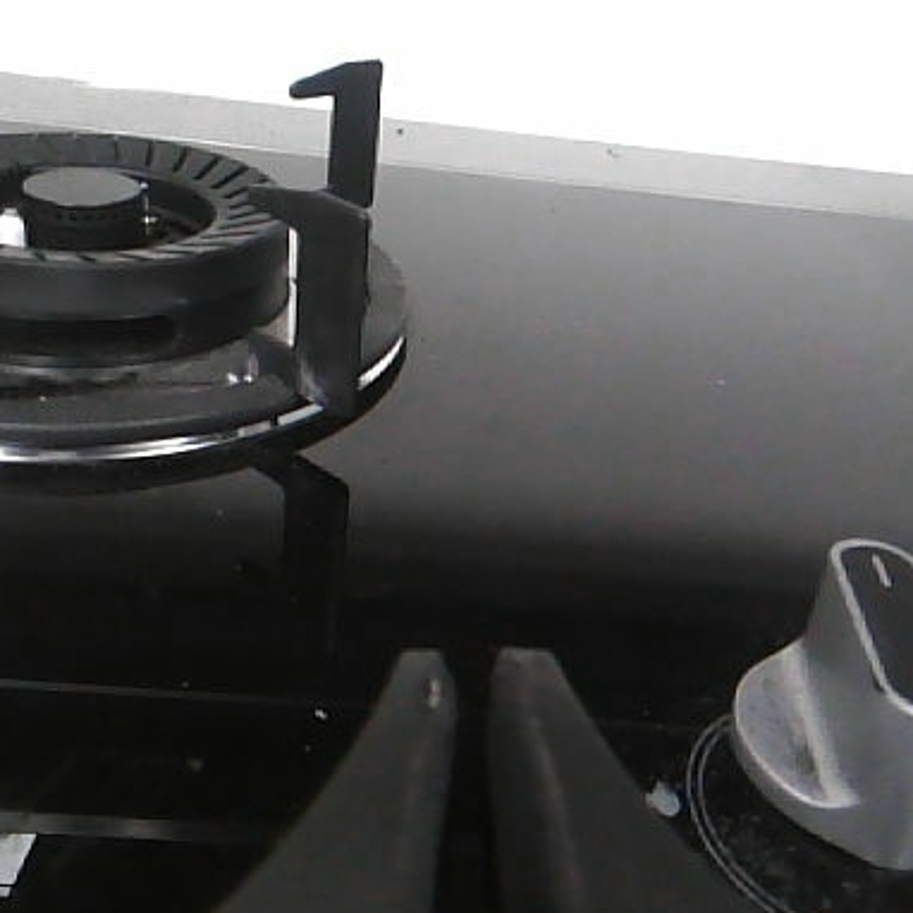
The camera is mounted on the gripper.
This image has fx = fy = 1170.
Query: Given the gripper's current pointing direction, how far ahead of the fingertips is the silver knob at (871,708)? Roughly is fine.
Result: Approx. 5 cm.
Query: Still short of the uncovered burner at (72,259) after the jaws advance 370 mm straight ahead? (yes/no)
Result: no
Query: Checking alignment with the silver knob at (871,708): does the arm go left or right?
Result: I'd say right.
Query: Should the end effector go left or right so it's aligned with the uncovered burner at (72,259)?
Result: Should be left.
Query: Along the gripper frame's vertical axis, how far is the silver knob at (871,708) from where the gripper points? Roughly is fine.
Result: Shift 3 cm down.
